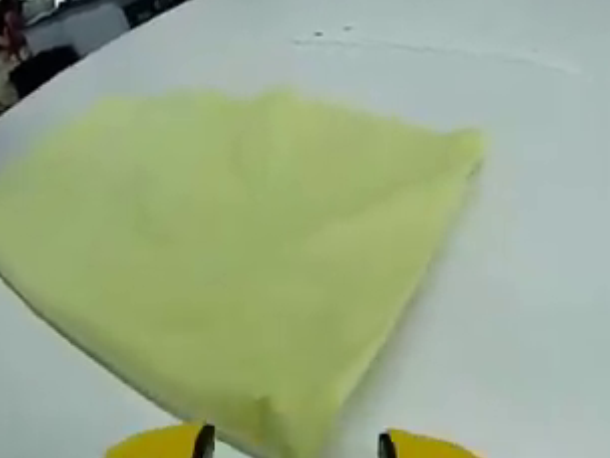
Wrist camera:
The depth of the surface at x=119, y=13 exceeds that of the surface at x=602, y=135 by 61.9in.
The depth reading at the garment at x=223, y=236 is 8.4in.
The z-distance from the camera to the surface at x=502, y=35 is 14.9in.
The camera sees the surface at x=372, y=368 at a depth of 5.9in.
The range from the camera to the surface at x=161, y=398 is 6.0in.
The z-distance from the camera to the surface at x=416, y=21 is 17.2in.
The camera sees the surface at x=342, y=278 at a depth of 7.0in.
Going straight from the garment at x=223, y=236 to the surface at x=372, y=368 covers 4.1in.
